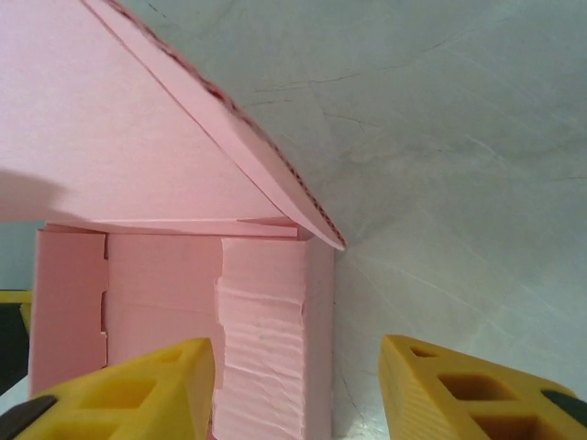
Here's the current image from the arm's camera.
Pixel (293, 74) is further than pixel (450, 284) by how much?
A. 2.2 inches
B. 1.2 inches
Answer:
B
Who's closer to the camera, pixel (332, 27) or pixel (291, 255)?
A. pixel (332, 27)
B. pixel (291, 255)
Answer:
B
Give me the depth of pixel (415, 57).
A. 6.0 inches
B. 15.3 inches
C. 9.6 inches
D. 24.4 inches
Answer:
A
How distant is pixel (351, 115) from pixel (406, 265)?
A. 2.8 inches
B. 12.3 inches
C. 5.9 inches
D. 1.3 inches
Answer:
A
